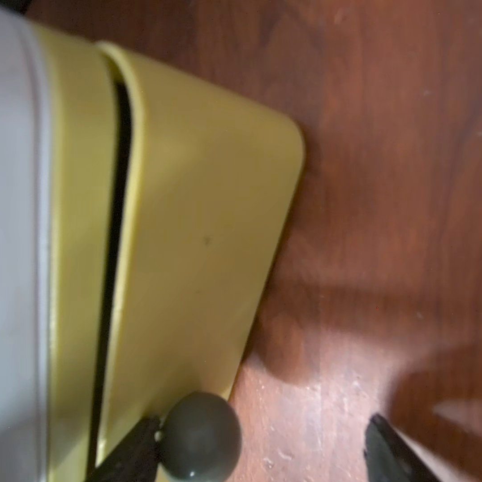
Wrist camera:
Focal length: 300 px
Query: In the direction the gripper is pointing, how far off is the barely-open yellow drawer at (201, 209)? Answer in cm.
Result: 0.8 cm
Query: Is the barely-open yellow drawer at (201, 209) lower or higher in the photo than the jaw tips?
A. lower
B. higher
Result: B. higher
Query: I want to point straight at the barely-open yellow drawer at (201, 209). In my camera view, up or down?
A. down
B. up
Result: B. up
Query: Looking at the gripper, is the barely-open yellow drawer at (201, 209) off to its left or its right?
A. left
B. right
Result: A. left
